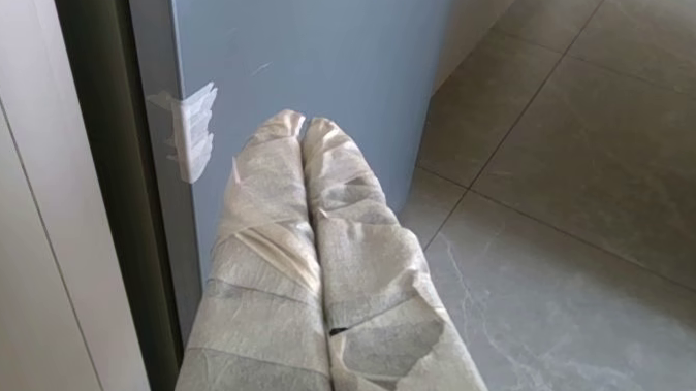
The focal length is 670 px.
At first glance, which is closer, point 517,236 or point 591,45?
point 517,236

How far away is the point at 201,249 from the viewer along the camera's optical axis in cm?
63.7

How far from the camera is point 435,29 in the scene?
998mm

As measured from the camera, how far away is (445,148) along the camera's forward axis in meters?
1.521

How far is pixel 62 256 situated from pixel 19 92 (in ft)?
0.601

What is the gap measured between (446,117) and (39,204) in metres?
1.181

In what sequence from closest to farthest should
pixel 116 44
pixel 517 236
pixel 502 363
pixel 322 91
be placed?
pixel 116 44
pixel 322 91
pixel 502 363
pixel 517 236

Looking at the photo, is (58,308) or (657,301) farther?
(657,301)

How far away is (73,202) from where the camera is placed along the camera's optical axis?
1.856ft

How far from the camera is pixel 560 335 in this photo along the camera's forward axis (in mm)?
1228

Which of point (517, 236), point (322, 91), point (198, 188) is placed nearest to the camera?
point (198, 188)

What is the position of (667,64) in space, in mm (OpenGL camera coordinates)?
(775, 328, -1825)

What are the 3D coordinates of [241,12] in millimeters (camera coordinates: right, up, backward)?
(-85, 143, -521)

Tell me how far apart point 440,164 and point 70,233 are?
1005 mm

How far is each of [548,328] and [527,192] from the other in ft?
1.057

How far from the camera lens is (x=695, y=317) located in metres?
1.293

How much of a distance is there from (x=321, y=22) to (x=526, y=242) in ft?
2.726

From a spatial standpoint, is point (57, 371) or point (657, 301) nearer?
point (57, 371)

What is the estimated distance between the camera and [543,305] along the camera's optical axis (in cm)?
126.7

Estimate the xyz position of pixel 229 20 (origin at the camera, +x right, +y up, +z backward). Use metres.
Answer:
(-0.092, 0.135, -0.510)

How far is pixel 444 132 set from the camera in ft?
5.097

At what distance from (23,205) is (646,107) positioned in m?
1.522

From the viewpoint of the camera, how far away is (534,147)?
5.105 feet
